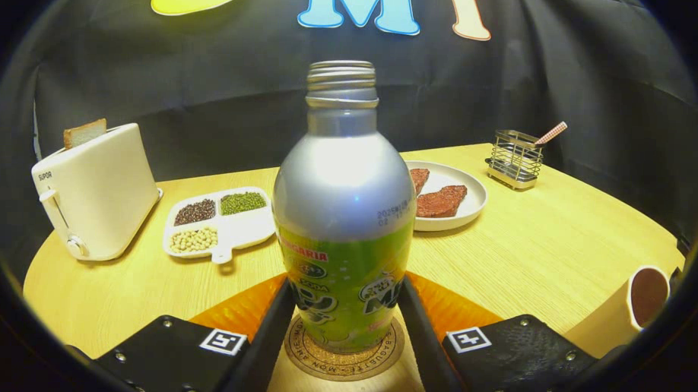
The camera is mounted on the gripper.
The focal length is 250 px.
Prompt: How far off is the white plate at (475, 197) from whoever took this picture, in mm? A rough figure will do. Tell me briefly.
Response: Somewhere near 331 millimeters.

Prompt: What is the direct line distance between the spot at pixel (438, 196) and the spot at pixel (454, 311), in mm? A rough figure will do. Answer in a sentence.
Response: It comes to 252 millimeters.

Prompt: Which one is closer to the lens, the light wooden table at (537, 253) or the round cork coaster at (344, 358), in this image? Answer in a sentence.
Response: The round cork coaster is closest.

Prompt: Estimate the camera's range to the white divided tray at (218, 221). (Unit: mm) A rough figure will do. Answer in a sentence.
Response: Its depth is about 281 millimeters.

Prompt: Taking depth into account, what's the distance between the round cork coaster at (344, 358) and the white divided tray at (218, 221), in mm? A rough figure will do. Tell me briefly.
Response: roughly 234 millimeters

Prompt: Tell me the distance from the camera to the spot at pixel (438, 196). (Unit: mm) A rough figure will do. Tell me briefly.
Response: 329 millimeters.

